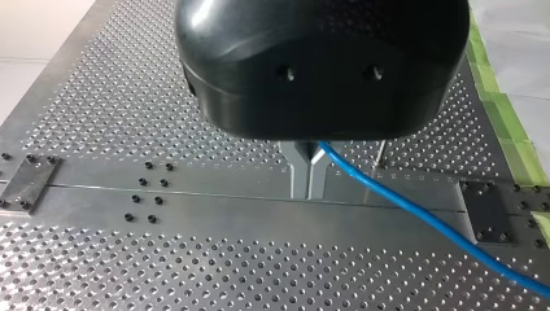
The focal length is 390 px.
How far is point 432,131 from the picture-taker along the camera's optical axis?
0.638 metres

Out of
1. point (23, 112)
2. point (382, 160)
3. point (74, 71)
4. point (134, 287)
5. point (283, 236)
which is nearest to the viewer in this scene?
point (134, 287)

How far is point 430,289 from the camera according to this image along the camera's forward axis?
1.517 feet

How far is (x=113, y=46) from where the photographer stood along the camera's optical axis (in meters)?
0.776

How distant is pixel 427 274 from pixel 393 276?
0.041m

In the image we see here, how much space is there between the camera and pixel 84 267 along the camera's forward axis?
471 millimetres

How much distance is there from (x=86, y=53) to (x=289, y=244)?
22.01 inches

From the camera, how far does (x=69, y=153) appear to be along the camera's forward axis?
58.9 centimetres

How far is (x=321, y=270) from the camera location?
0.475m

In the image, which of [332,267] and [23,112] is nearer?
[332,267]

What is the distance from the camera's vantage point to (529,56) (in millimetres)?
799

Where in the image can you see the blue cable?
(423, 214)

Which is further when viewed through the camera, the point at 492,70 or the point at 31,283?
the point at 492,70

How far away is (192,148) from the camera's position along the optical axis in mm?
602

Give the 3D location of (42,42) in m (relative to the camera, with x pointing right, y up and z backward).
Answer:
(-0.885, 0.470, -1.473)

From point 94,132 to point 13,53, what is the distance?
1217 millimetres

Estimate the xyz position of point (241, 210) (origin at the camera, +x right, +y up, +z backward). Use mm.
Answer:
(-50, -57, -529)

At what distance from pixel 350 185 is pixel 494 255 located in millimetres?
198
